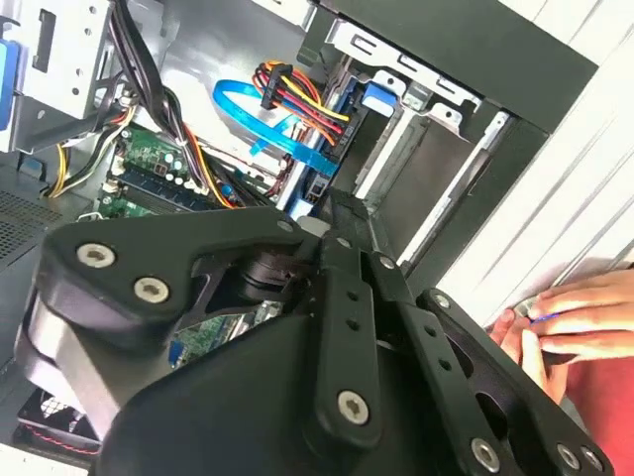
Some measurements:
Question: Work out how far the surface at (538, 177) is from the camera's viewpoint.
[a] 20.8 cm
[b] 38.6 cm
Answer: [b] 38.6 cm

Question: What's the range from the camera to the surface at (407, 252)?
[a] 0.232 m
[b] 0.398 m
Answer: [a] 0.232 m

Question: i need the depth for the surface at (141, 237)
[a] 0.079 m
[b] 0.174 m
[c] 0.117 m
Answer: [a] 0.079 m

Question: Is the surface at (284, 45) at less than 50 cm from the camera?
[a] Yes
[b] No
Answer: [a] Yes

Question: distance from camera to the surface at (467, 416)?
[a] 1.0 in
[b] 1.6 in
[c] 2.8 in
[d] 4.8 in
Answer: [c] 2.8 in

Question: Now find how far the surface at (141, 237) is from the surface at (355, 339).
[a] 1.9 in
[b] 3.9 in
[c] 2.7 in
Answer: [a] 1.9 in

